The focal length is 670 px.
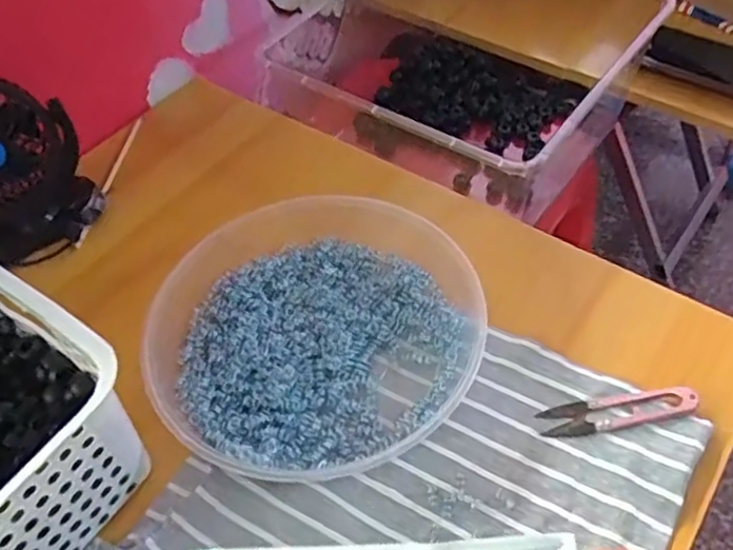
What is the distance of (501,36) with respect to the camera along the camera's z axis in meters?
0.905

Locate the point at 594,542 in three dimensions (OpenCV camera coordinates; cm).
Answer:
(13.5, 15.8, 38.9)

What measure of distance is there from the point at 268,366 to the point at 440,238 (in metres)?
0.159

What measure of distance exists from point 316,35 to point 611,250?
0.687 meters

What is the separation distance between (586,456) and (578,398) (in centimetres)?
4.1

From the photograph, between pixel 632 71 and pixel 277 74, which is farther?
pixel 632 71

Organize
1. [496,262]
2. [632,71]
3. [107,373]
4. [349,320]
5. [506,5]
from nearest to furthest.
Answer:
[107,373] → [349,320] → [496,262] → [632,71] → [506,5]

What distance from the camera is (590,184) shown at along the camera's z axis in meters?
0.739

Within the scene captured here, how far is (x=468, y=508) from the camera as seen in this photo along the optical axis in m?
0.406

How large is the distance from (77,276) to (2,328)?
13.1 centimetres

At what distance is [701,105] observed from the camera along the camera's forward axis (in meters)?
0.680

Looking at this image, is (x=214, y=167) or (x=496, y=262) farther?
(x=214, y=167)

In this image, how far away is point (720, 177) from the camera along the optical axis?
125.0cm

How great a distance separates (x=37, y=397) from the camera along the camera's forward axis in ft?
1.364

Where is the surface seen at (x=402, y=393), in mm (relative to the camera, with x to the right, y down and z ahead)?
(25, 82, 458)

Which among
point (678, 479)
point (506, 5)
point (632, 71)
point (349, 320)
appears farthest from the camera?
point (506, 5)

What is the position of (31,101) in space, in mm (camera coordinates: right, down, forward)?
(-251, -130, 511)

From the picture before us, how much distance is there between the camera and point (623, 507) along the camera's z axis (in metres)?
0.398

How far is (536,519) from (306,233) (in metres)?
0.267

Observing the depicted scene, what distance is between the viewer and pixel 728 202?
130.2cm

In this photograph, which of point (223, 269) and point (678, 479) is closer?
point (678, 479)

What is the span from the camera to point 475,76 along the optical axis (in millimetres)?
775
